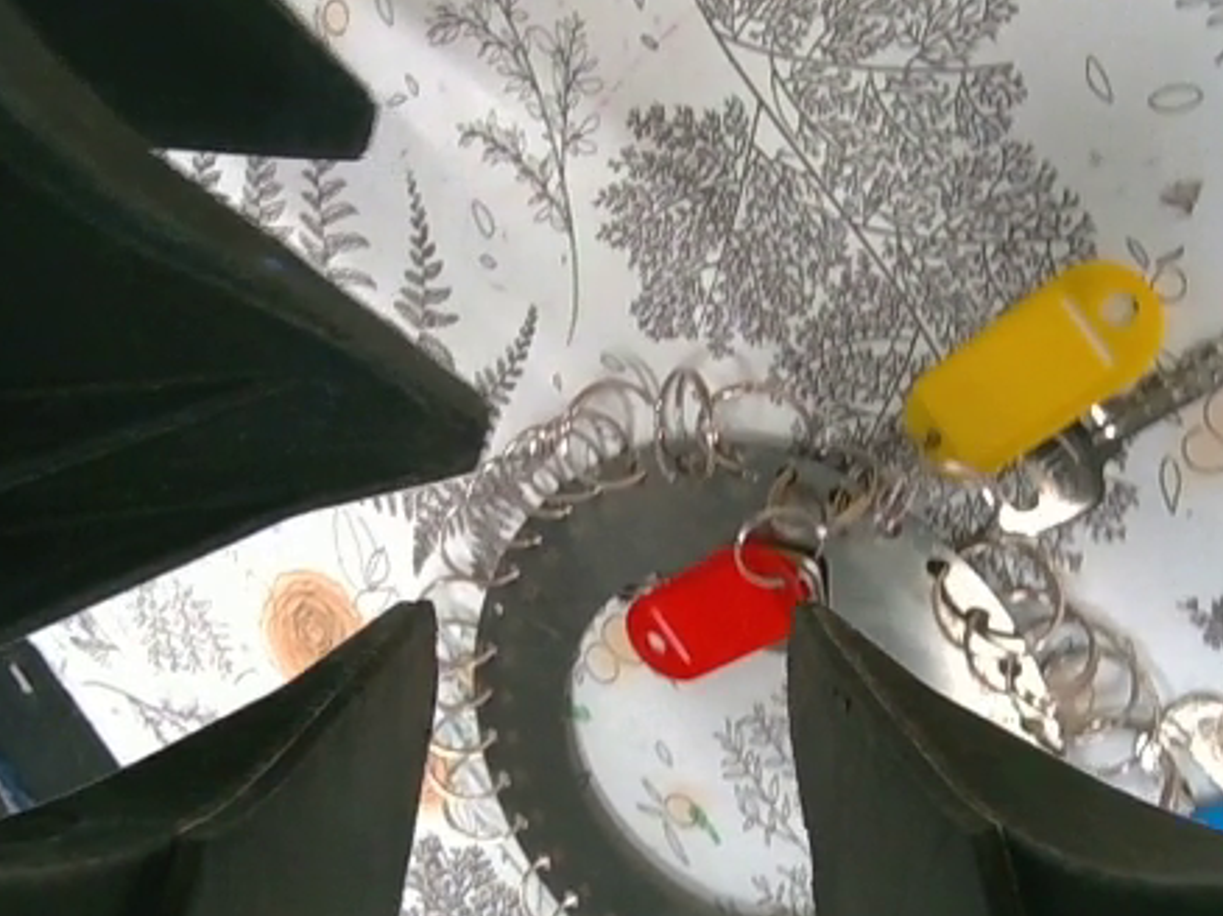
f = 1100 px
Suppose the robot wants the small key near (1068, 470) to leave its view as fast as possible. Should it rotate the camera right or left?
left

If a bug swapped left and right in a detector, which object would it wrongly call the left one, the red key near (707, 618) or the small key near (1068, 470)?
the small key

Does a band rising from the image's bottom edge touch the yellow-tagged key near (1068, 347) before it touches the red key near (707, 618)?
no

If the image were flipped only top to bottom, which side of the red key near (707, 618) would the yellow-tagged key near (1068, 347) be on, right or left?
right

